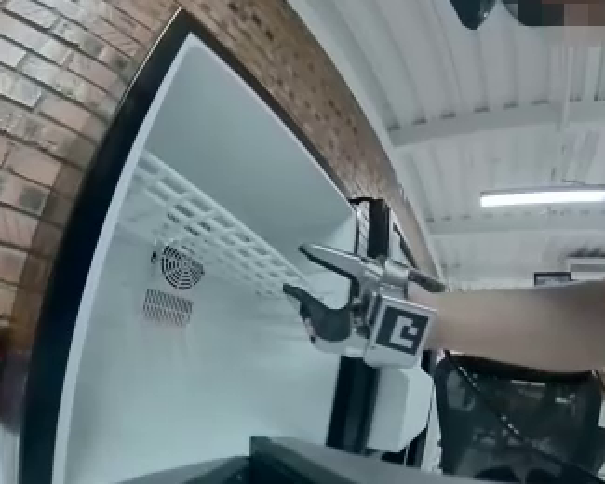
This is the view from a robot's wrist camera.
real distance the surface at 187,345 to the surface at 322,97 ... 127.8 centimeters
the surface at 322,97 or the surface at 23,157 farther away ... The surface at 322,97
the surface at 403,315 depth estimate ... 25.8 centimeters
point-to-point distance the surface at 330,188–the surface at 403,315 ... 23.6 centimeters
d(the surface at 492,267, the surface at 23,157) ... 558.2 centimeters
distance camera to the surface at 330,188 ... 43.7 centimeters
